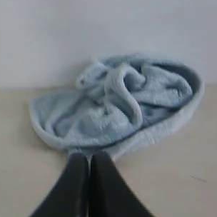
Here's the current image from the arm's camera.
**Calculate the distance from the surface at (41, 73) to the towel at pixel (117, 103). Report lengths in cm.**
approx. 25.2 centimeters

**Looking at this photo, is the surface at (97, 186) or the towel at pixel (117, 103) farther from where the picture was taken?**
the towel at pixel (117, 103)

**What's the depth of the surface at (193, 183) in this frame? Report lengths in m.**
approx. 0.485 meters

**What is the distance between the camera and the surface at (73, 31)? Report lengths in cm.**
approx. 69.2 centimeters

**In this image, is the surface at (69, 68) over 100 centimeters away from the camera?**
no

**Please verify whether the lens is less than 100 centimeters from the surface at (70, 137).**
yes

